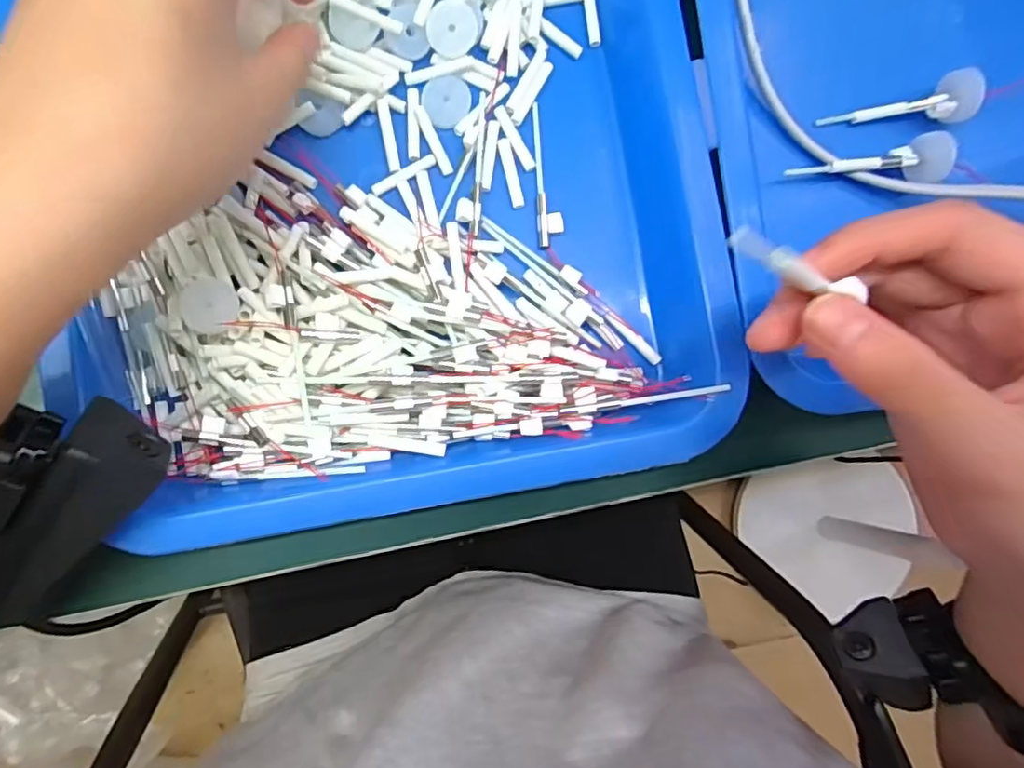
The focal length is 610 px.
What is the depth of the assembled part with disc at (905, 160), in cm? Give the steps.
Edges: (784, 171), (953, 171)
Real size ≈ 7.1 cm
Size in pixels = 953 - 784 = 169 px
Depth = focal length · real size / size in pixels = 610 · 7.1 / 169 = 25.6 cm
